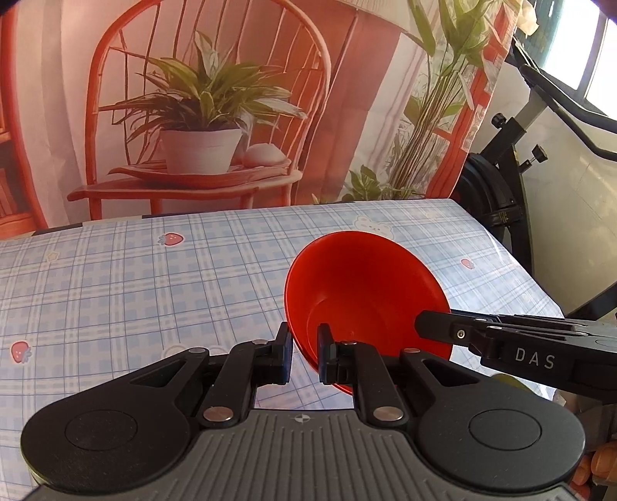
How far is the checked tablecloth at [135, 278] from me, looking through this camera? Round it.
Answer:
About 25 centimetres from the camera.
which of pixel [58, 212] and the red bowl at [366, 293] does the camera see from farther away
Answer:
Probably pixel [58, 212].
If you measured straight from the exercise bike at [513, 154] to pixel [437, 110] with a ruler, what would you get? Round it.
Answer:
Looks like 31 centimetres.
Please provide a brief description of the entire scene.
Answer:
A black gripper is positioned at a red bowl above a table covered with a checked cloth. Behind the table is a backdrop depicting a potted plant on a chair. Part of an exercise bike is visible on the right.
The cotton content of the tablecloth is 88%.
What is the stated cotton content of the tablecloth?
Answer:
88%
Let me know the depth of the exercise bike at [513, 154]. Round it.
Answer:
Approximately 62 centimetres.
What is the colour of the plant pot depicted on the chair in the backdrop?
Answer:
The plant pot is white.
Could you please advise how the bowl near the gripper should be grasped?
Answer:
Gently, by its rim
